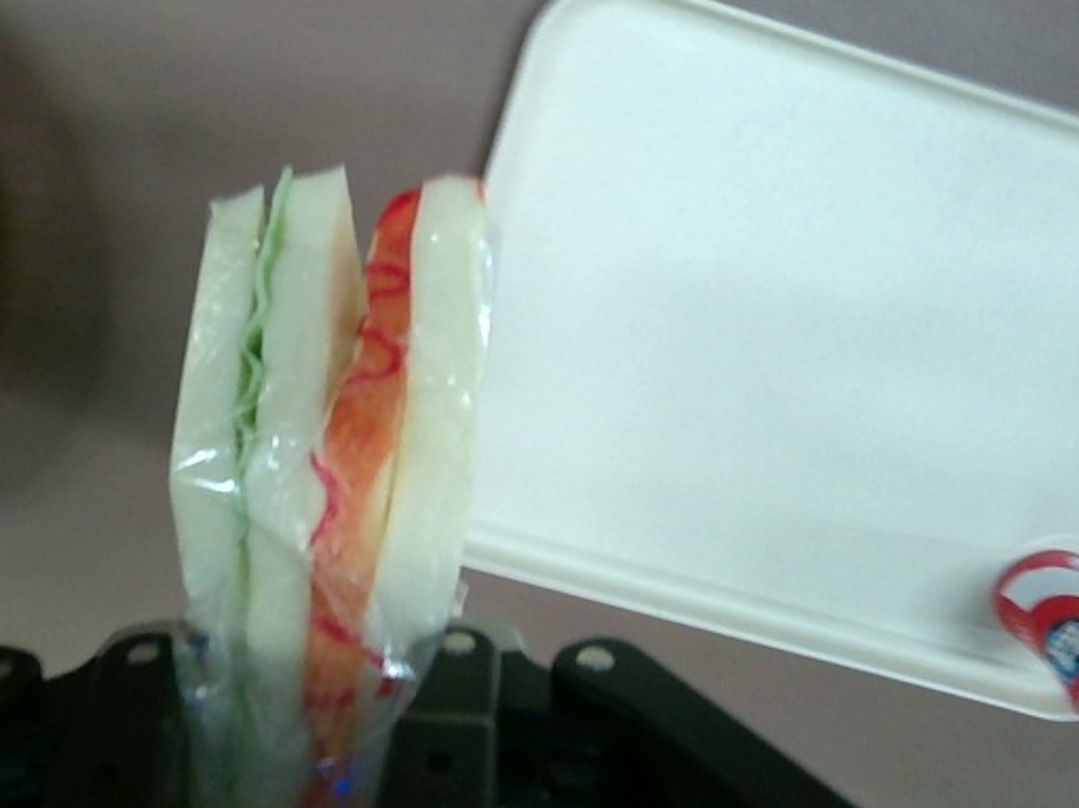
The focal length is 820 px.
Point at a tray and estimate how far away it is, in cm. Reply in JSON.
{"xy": [763, 344], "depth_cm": 35.6}
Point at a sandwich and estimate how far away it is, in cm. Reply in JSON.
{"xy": [330, 452], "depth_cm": 11.5}
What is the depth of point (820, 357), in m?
0.36
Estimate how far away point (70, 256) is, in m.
0.36
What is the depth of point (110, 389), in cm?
38.3
